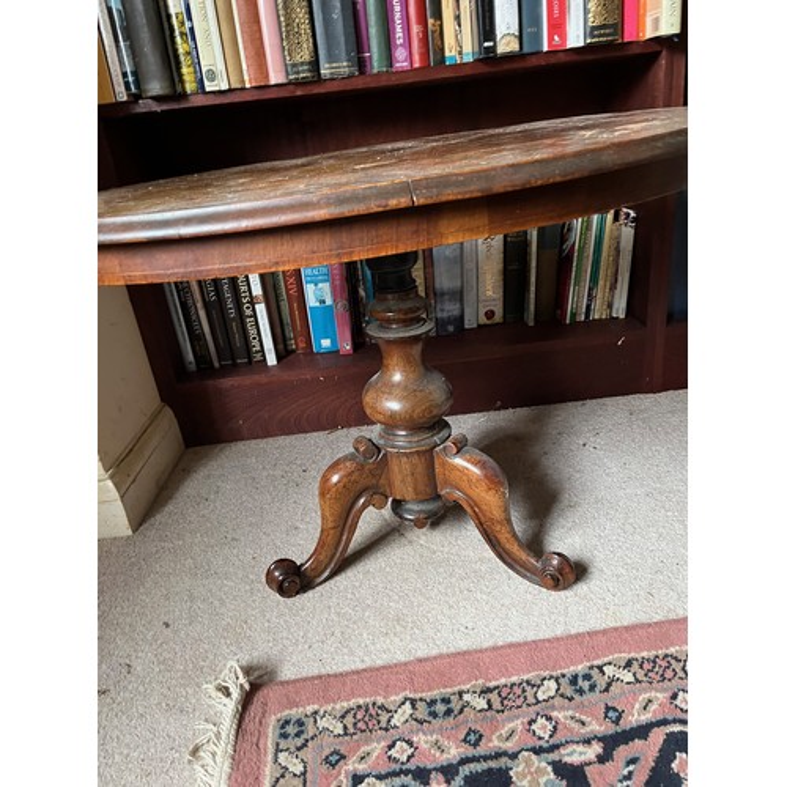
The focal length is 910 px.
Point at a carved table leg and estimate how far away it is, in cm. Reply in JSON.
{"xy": [336, 517], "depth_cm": 169.4}
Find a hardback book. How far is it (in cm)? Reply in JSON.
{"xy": [624, 260], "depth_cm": 220.0}
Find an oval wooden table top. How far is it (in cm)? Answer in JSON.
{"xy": [386, 197], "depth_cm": 117.3}
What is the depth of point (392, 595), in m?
1.717
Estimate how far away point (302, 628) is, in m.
1.663
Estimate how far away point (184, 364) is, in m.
2.261
